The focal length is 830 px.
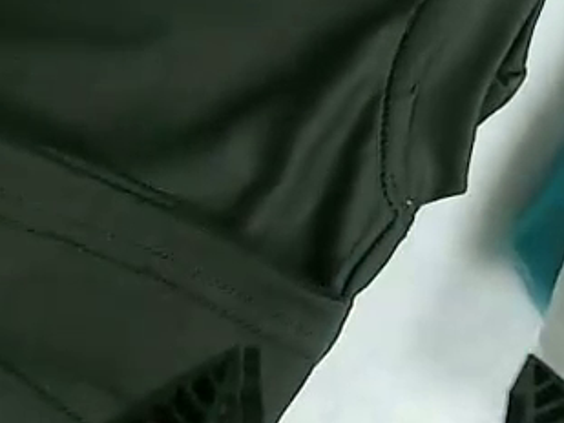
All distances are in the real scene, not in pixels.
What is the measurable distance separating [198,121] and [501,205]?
0.092 meters

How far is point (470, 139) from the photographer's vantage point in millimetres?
237

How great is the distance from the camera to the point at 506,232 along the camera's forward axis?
0.808 ft

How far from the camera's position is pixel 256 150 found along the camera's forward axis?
0.774 feet

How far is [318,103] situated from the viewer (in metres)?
0.235

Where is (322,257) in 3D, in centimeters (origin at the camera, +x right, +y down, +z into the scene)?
(1.2, 1.4, 24.0)

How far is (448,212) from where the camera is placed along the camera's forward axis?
0.800 ft

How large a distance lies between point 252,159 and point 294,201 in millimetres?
17

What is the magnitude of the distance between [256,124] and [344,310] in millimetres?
60

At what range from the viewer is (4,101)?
0.230m

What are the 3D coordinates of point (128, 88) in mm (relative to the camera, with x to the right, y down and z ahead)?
(-43, -34, 233)

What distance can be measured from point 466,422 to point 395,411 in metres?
0.023

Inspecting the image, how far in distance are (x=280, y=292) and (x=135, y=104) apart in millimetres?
67

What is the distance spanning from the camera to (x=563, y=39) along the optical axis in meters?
0.239

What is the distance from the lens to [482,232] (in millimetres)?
246

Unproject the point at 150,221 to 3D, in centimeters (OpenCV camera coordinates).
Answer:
(-3.8, 0.3, 23.6)

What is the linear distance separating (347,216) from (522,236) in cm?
5.1

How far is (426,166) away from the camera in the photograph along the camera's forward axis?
23.8 cm
